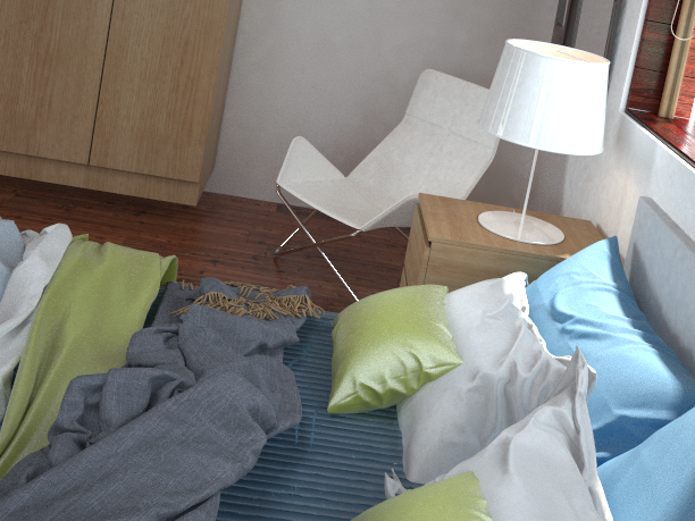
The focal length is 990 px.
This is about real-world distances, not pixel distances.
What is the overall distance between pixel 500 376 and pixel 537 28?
100 inches

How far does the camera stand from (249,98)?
14.8ft

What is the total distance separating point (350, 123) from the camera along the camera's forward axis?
455cm

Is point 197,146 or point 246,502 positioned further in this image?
point 197,146

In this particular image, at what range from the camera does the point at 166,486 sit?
6.00ft

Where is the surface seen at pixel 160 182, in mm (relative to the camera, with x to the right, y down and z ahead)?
(-749, -313, 4061)

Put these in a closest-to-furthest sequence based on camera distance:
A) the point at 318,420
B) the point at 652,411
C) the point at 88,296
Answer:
the point at 652,411 < the point at 318,420 < the point at 88,296

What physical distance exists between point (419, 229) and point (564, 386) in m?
1.20

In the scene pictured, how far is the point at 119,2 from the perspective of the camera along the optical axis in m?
3.77

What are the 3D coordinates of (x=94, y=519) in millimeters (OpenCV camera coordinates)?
(-393, 390, 1723)

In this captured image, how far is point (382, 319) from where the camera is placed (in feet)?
8.23

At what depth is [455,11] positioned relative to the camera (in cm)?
436

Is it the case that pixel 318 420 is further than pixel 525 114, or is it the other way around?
pixel 525 114

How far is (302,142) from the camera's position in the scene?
3969 millimetres

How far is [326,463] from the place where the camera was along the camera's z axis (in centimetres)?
223

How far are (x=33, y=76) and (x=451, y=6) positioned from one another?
1.81 m

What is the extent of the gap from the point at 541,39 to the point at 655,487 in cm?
283

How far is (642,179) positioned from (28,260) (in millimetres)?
1780

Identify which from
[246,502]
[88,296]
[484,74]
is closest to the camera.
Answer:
[246,502]

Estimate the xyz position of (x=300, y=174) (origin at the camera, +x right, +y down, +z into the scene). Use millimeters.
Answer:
(-186, -334, 3943)

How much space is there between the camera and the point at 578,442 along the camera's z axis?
1.96 metres

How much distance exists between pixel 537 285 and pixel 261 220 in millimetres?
1865

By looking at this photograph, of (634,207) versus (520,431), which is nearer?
(520,431)
